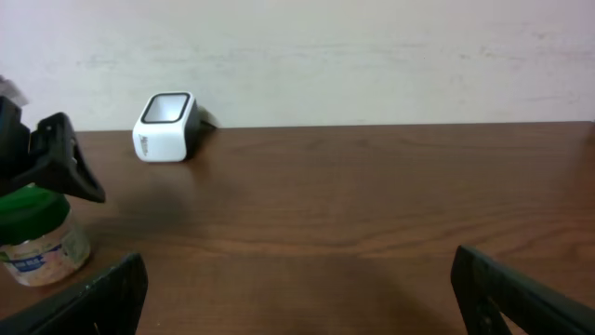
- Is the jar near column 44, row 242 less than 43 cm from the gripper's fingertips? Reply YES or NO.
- YES
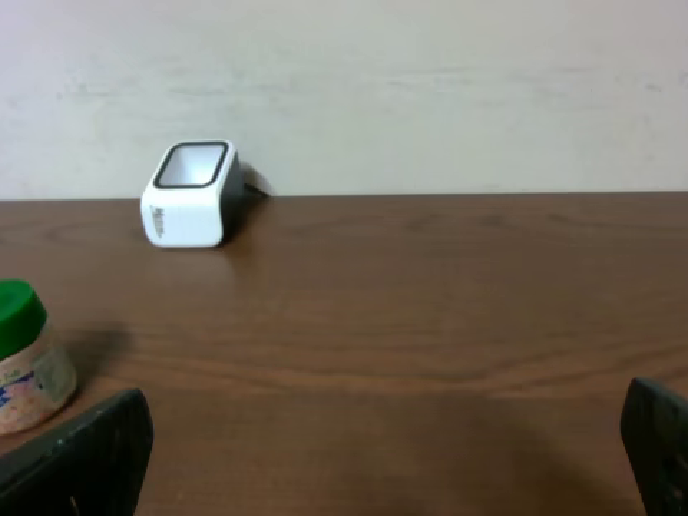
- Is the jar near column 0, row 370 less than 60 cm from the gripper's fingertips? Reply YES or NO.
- YES
